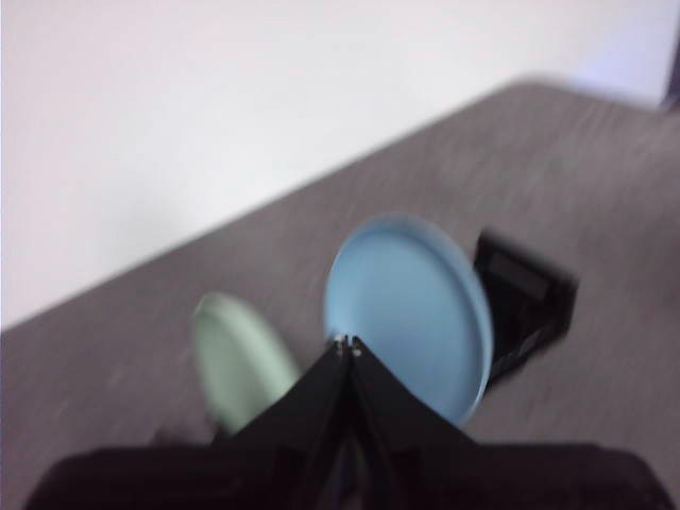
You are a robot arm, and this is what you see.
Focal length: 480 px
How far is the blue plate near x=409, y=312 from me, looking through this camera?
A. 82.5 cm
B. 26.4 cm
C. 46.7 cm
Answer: C
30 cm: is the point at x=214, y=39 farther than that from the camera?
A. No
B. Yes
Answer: B
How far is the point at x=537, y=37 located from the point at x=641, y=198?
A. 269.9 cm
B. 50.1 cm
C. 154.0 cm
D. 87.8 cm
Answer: B
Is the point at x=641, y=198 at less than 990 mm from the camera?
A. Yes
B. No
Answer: A
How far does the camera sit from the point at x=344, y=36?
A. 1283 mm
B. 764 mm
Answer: B
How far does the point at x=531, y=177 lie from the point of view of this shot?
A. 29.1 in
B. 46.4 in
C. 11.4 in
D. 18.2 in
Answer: A
